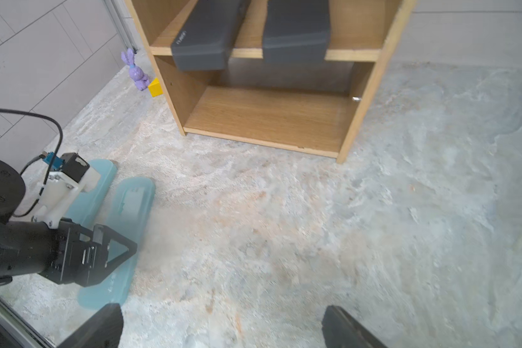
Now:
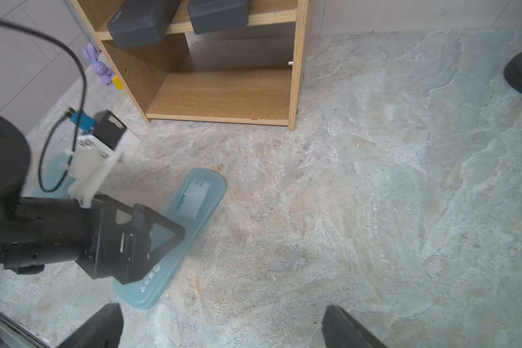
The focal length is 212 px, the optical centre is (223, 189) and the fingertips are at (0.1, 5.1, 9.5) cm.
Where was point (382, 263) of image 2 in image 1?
[447, 329]
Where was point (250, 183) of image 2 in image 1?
[295, 217]
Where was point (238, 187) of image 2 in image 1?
[281, 220]
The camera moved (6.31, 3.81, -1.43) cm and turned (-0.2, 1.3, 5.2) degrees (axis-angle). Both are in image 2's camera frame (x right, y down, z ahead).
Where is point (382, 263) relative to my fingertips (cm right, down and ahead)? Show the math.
In image 1: (447, 329)
Lens distortion: small
Without the rotation = (447, 329) rotated by (0.2, -1.3, -5.2) degrees = (448, 305)
Disparity in x = 448 - 382 = 66 px
Pixels from centre = 448 - 223 = 225 px
Depth = (focal length * move right - pixels from centre * move ahead) / disparity = (212 * 6.31 - 225 * (-1.43)) / 66 = (1337.72 - (-321.75)) / 66 = 1659.47 / 66 = 25.1 cm
Right of the camera ≈ 19.0 cm
Down from the camera ≈ 8.1 cm
From the fingertips = (right, down, depth) - fingertips = (19.0, 8.1, 25.1) - (0.1, 5.1, 9.5) = (18.9, 3.0, 15.6) cm
Would closing now pinch that exact spot? no
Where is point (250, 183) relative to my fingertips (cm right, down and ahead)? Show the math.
In image 1: (295, 217)
Lens distortion: small
Without the rotation = (295, 217) rotated by (0.2, -1.3, -5.2) degrees = (292, 210)
Disparity in x = 292 - 250 = 42 px
Pixels from centre = 292 - 223 = 69 px
Depth = (focal length * move right - pixels from centre * move ahead) / disparity = (212 * 6.31 - 69 * (-1.43)) / 42 = (1337.72 - (-98.67)) / 42 = 1436.39 / 42 = 34.2 cm
Right of the camera = (x - centre x) * depth / focal length = (250 - 223) * 34.2 / 212 = 4.4 cm
Down from the camera = (y - centre y) * depth / focal length = (183 - 189) * 34.2 / 212 = -1.0 cm
From the fingertips = (right, down, depth) - fingertips = (4.4, -1.0, 34.2) - (0.1, 5.1, 9.5) = (4.3, -6.1, 24.7) cm
Would closing now pinch that exact spot? no
